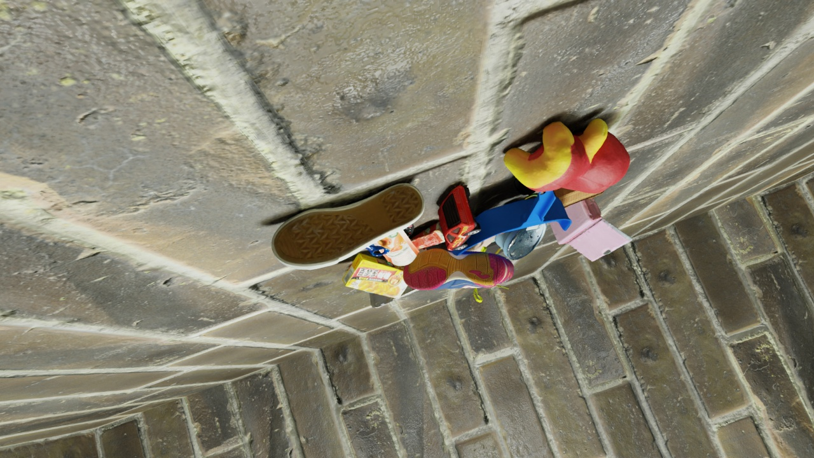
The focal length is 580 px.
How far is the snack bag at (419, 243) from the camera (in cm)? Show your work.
Endpoints: (383, 256), (443, 233)
Actual size ≈ 13.6 cm
Size in pixels = √((443 − 383)² + (256 − 233)²) = 64 px
Depth = focal length × actual size / size in pixels = 580 × 13.6 / 64 = 123.2 cm
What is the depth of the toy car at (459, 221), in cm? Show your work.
Endpoints: (449, 191), (463, 244)
Actual size ≈ 9.8 cm
Size in pixels = √((463 − 449)² + (244 − 191)²) = 55 px
Depth = focal length × actual size / size in pixels = 580 × 9.8 / 55 = 103.3 cm
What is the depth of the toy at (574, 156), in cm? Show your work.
Endpoints: (504, 163), (628, 153)
Actual size ≈ 19.7 cm
Size in pixels = √((628 − 504)² + (163 − 153)²) = 124 px
Depth = focal length × actual size / size in pixels = 580 × 19.7 / 124 = 92.1 cm
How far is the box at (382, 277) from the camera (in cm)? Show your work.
Endpoints: (357, 254), (408, 293)
Actual size ≈ 15.3 cm
Size in pixels = √((408 − 357)² + (293 − 254)²) = 64 px
Depth = focal length × actual size / size in pixels = 580 × 15.3 / 64 = 138.7 cm
